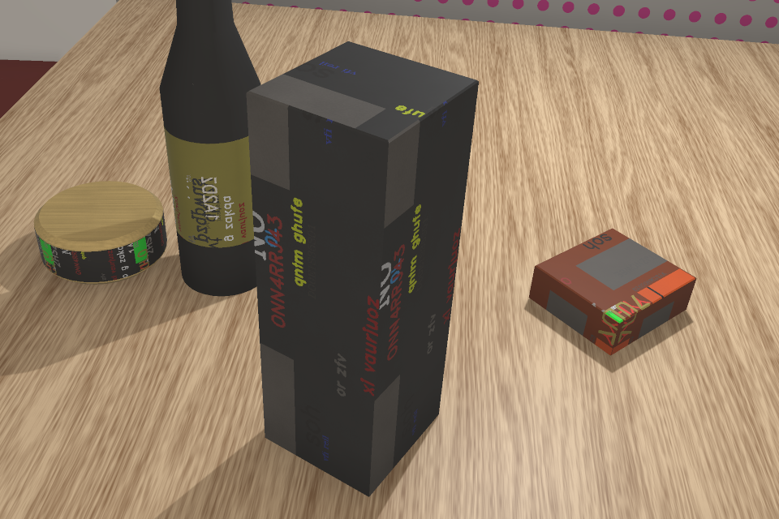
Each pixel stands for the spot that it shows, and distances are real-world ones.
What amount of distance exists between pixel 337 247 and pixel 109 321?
0.795ft

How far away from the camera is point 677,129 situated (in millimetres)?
800

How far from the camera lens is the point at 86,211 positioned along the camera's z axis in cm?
57.5

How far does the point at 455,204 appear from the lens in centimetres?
39.2

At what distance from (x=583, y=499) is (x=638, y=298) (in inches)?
5.91

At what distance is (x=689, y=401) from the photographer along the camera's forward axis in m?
0.504

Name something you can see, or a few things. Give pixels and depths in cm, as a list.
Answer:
- box (611, 289): 54.3 cm

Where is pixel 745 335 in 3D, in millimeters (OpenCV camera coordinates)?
(236, 50, 557)

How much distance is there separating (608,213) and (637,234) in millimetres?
33

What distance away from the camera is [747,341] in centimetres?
55.2

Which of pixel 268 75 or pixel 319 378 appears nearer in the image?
pixel 319 378

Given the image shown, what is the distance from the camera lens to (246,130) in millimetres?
502

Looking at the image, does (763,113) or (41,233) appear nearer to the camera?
(41,233)

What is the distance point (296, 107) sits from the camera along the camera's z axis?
333 millimetres

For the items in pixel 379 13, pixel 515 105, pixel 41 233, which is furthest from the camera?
pixel 379 13

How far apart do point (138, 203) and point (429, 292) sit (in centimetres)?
27.1

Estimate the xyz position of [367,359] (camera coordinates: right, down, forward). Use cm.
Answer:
(-1.0, 4.5, 38.2)

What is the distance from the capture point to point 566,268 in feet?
1.835
